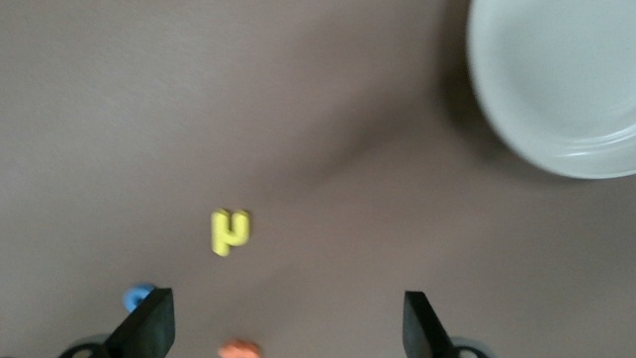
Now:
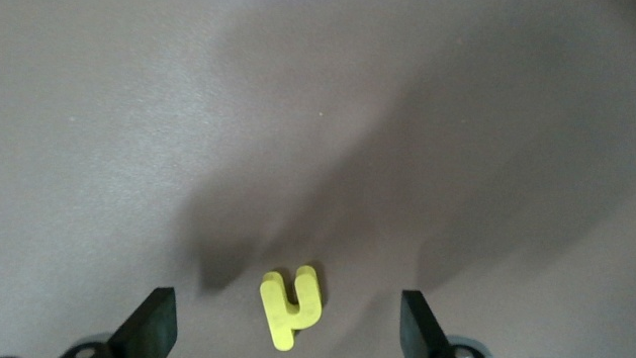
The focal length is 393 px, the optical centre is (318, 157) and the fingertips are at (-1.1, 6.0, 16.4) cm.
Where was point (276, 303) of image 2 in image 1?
[220, 227]
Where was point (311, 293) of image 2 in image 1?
[244, 228]
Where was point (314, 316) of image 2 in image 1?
[243, 240]
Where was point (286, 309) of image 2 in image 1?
[225, 231]
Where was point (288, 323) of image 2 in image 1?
[225, 239]
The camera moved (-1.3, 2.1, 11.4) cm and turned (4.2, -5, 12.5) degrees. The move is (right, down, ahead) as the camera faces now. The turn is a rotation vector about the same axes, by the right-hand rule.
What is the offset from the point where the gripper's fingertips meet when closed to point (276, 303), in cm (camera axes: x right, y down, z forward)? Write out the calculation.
Same point in image 1: (220, 227)
Lens distortion: small, but the shift is too small to rely on once the turn is undone
Estimated depth ≈ 16.4 cm
Right of the camera = (x − centre x) × depth / focal length = (276 − 318) × 16.4 / 393 = -1.8 cm
Down from the camera = (y − centre y) × depth / focal length = (303 − 157) × 16.4 / 393 = 6.1 cm
From the fingertips = (right, down, depth) − fingertips = (-1.8, 6.1, 16.4) − (-1.1, 6.0, 16.4) = (-0.7, 0.1, 0.0) cm
Between the fingers? yes
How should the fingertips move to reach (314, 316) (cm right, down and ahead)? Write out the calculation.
Same point in image 1: (243, 240)
Lens distortion: small
With the camera's turn undone = (243, 240) rotated by (-4.2, 5, -12.5) degrees = (300, 280)
Disparity in y = 280 − 316 = -36 px
Pixels from centre = 280 − 157 = 123 px
Depth = (focal length × move down − pixels from centre × move ahead) / disparity = (393 × 2.1 − 123 × 11.4) / (-36) = (825.3 − 1402.2) / (-36) = -576.9 / (-36) = 16.0 cm
Right of the camera = (x − centre x) × depth / focal length = (314 − 318) × 16.0 / 393 = -0.2 cm
Down from the camera = (y − centre y) × depth / focal length = (316 − 157) × 16.0 / 393 = 6.5 cm
From the fingertips = (right, down, depth) − fingertips = (-0.2, 6.5, 16.0) − (-1.1, 6.0, 16.4) = (0.9, 0.5, -0.4) cm
Between the fingers? yes
